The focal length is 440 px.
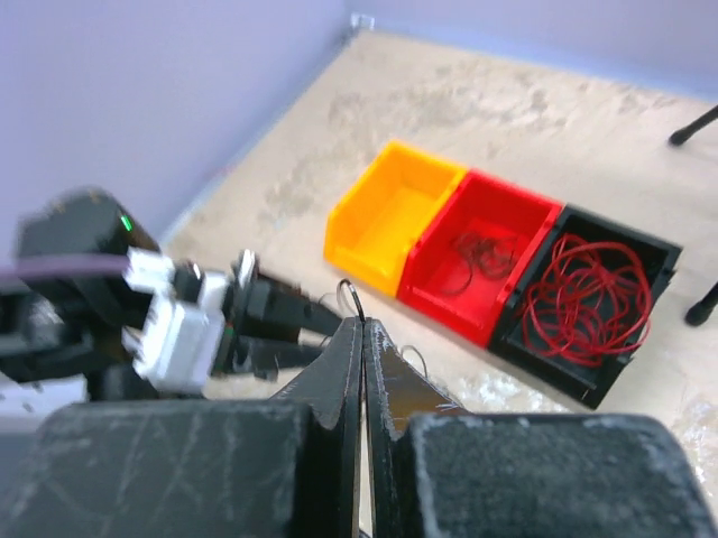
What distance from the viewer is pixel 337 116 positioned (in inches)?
30.07

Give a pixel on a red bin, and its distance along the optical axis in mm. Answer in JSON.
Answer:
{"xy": [527, 207], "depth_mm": 515}

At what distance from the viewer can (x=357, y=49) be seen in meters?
0.844

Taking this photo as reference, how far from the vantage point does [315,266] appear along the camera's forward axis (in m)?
0.623

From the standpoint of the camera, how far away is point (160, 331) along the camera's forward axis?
0.691ft

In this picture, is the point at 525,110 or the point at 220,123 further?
the point at 220,123

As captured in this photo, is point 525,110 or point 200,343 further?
point 525,110

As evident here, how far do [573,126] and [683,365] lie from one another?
1.181 feet

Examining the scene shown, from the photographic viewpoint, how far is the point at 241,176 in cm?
74.7

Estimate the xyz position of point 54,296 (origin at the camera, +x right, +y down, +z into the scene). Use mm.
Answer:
(-195, 13, 271)

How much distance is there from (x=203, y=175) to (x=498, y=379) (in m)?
0.611

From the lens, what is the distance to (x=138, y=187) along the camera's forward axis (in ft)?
2.307

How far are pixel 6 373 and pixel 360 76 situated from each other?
70.1cm

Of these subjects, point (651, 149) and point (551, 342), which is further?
point (651, 149)

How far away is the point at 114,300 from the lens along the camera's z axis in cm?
27.5

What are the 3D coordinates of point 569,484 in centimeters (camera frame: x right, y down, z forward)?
(1.4, 1.4, 3.0)

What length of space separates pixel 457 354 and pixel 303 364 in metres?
0.267

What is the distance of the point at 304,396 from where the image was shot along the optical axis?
82mm
